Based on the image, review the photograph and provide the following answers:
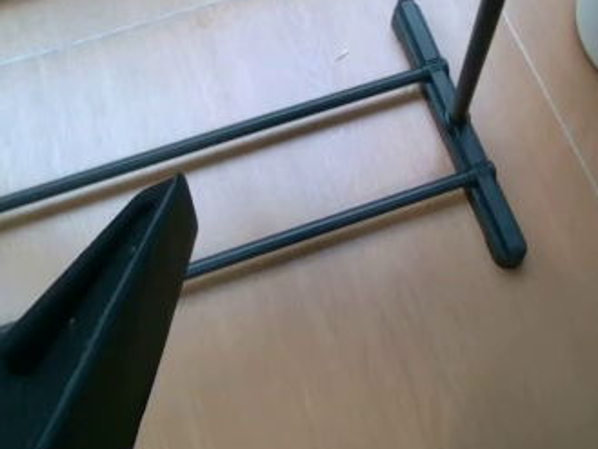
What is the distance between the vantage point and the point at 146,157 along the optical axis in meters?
0.830

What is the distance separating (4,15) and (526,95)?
798 millimetres

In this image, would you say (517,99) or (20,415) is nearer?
(20,415)

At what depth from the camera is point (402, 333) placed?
2.455ft

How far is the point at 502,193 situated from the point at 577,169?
0.428 feet

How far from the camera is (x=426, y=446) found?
70.3 centimetres

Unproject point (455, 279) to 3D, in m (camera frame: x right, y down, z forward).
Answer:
(0.209, 0.071, 0.764)

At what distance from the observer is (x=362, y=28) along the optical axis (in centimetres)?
89.8

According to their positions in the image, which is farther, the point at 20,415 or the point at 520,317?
the point at 520,317

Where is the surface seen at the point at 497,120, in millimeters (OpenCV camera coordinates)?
(290, -152, 830)

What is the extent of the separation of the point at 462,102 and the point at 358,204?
194mm

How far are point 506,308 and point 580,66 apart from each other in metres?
0.395

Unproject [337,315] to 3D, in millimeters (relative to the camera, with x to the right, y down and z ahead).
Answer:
(52, 116, 764)

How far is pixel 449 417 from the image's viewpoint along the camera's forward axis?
2.331 ft

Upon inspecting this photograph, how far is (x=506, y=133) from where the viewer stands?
2.698ft

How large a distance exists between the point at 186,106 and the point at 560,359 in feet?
2.040

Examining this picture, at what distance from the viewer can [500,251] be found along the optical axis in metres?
0.746

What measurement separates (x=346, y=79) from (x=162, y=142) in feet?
0.916

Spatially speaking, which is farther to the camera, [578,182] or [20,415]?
[578,182]

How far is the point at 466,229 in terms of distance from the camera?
0.783 m

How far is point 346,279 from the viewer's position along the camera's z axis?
2.553 ft
